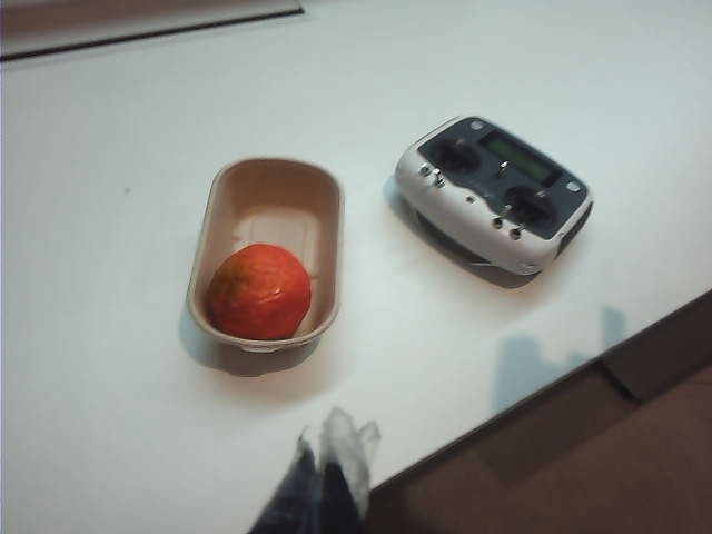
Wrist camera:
What's the grasp width for the beige paper lunchbox?
11.2cm

Range to the beige paper lunchbox?
48.3cm

Is the reddish orange's width under 20cm?
Yes

Estimate the distance between the camera and the reddish orange.
35.8cm

